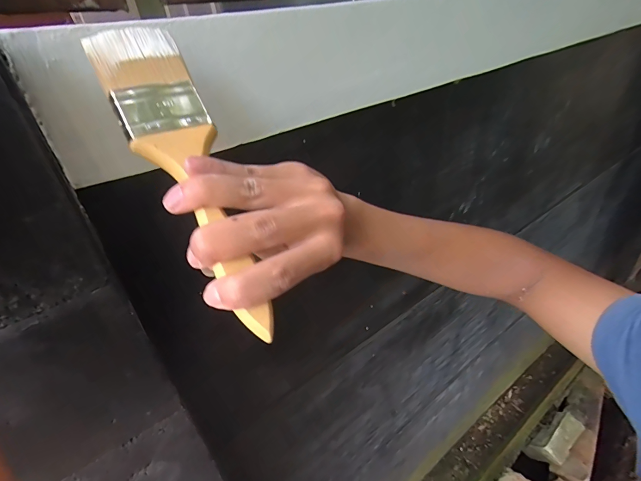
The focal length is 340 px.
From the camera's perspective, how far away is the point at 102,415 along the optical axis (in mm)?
270

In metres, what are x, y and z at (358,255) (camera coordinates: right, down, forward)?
(0.032, 0.012, 0.285)

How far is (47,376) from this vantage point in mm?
231

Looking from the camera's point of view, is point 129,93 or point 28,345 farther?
point 28,345

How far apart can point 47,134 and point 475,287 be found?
0.366 metres

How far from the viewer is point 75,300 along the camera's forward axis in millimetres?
220

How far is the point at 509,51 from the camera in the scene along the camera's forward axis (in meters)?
0.963

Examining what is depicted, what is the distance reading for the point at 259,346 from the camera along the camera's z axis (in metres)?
0.483

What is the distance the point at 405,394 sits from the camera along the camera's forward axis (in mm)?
857

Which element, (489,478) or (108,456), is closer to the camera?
(108,456)

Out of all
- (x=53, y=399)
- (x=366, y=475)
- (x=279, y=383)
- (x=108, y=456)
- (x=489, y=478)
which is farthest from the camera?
(x=489, y=478)

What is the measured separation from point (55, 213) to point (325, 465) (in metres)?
0.730

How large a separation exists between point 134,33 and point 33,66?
0.206ft

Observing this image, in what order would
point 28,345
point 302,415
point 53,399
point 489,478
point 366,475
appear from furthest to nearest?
point 489,478 > point 366,475 > point 302,415 > point 53,399 > point 28,345

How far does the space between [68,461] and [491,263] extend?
40.0 cm

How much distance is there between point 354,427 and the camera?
2.482 feet

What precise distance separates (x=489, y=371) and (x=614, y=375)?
113.0 cm

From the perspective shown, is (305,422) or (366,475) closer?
(305,422)

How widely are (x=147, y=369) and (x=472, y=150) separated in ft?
1.900

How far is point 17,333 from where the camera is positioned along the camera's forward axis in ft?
0.686

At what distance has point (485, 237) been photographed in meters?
0.323

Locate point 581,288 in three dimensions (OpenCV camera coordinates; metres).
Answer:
(0.234, 0.043, 0.301)

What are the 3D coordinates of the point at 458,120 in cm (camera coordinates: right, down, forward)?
(22.3, -19.4, 54.4)
